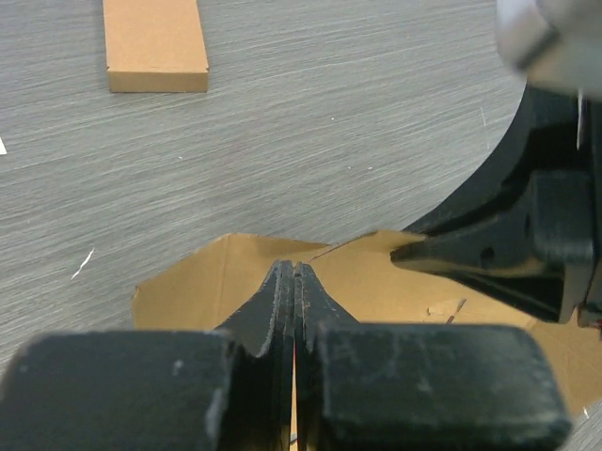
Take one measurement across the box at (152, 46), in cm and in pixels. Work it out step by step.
Physical size ≈ 8.1 cm
Edges: (106, 46), (204, 46)
Size in pixels = 204 - 106 = 98 px
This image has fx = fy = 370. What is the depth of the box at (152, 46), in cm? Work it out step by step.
Depth = focal length · physical size / size in pixels = 370 · 8.1 / 98 = 30.6 cm
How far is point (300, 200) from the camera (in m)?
0.324
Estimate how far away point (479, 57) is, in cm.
47.4
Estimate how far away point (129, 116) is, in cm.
31.5
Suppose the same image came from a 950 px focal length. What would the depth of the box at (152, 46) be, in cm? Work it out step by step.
Depth = focal length · physical size / size in pixels = 950 · 8.1 / 98 = 78.5 cm
